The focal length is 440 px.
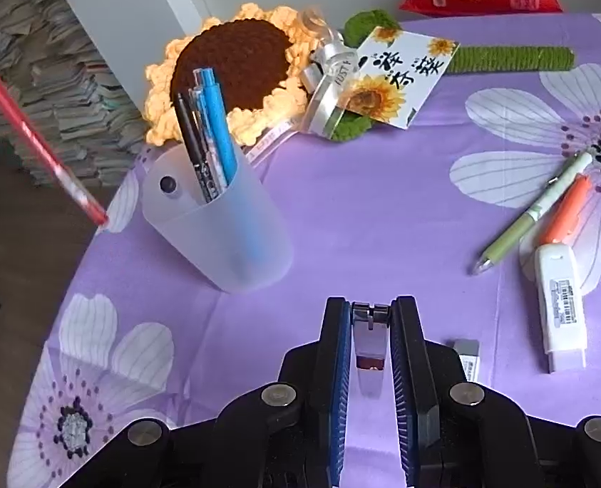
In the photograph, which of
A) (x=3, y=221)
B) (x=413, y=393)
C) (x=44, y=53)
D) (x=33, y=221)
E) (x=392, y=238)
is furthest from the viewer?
(x=3, y=221)

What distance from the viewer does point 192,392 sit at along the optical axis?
29.1 centimetres

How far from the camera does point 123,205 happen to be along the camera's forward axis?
43.7cm

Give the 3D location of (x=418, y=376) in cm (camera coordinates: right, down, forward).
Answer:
(2.4, 2.8, 8.7)

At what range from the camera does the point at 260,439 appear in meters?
0.072

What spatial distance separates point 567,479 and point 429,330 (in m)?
0.198

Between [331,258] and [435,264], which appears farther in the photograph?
[331,258]

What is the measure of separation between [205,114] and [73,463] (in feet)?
0.955

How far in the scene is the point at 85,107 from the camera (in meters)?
1.104

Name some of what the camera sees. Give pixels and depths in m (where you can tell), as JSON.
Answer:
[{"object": "crochet sunflower", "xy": [237, 66], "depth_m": 0.376}, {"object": "sunflower card", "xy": [393, 82], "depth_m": 0.347}, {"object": "orange marker", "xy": [565, 200], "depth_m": 0.253}, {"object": "small grey eraser", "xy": [468, 351]}, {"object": "translucent pen cup", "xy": [222, 219], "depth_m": 0.256}, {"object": "purple floral tablecloth", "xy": [373, 209], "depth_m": 0.320}]

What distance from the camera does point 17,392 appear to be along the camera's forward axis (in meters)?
1.081

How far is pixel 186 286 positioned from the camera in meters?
0.346

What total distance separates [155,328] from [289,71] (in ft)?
0.845

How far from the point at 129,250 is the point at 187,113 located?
0.181 m

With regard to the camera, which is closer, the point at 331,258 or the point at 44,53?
the point at 331,258

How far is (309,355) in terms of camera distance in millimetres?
98

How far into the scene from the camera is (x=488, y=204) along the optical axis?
0.937ft

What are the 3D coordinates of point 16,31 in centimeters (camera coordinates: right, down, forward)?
(-80.2, -53.2, 90.7)
